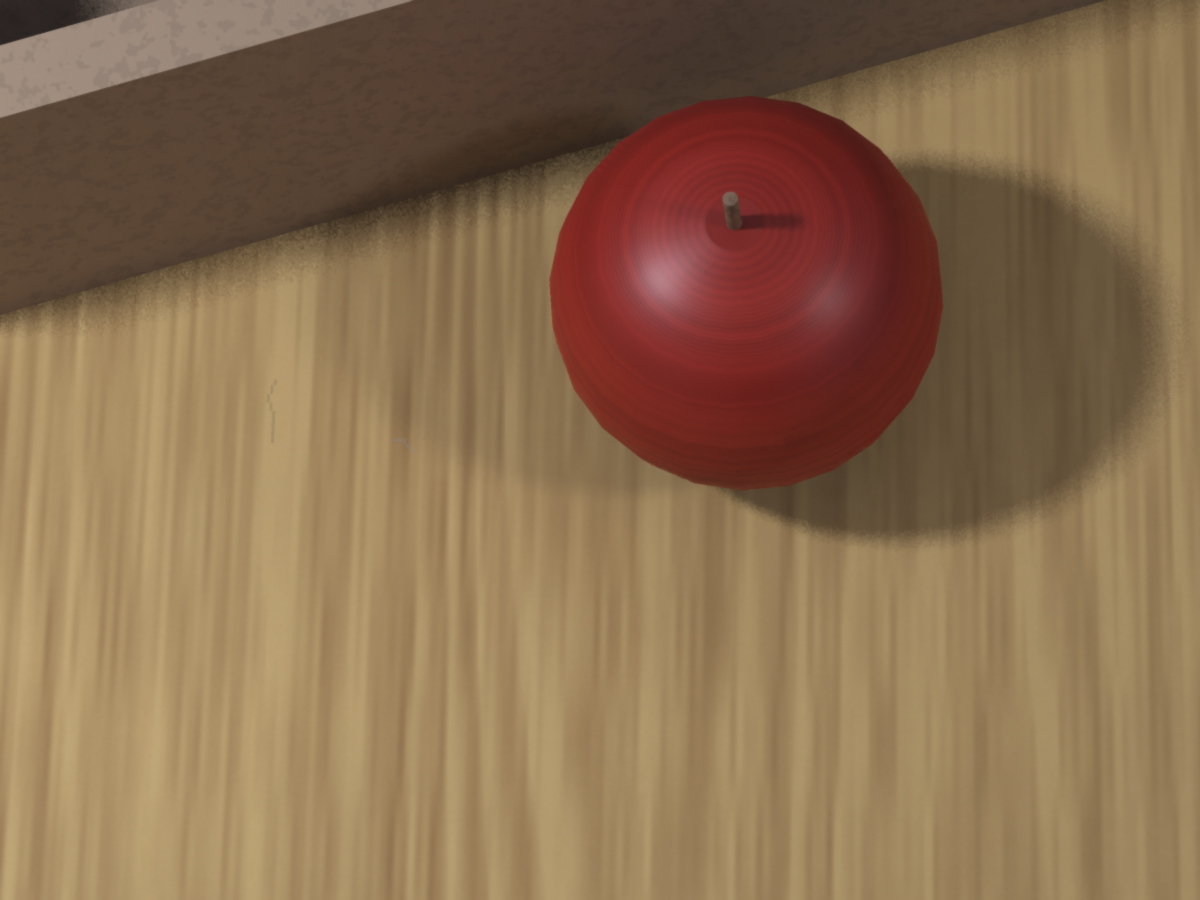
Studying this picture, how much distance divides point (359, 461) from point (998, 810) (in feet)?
0.420

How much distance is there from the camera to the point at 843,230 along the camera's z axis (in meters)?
0.755

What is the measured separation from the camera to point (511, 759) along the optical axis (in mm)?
789

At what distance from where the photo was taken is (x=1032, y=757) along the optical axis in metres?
0.781

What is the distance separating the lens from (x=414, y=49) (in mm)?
773

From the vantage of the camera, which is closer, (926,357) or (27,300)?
(926,357)

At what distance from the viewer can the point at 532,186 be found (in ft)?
2.708

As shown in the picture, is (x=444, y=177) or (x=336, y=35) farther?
(x=444, y=177)

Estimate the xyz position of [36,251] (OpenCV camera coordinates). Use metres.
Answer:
(-0.098, -0.035, 0.806)

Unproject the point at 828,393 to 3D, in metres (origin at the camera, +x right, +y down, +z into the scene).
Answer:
(0.037, -0.009, 0.757)

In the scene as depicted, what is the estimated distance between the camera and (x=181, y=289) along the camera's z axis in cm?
82.5

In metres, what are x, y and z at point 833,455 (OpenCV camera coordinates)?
(0.039, 0.001, 0.770)

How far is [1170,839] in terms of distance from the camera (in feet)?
2.538

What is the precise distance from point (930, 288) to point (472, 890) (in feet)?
0.419

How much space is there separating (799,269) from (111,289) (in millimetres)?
141

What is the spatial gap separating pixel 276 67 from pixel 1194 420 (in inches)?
6.69

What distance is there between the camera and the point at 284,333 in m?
0.820

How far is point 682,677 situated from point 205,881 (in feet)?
0.290

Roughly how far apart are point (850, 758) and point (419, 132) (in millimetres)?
132

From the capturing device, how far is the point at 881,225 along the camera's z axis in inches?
29.90
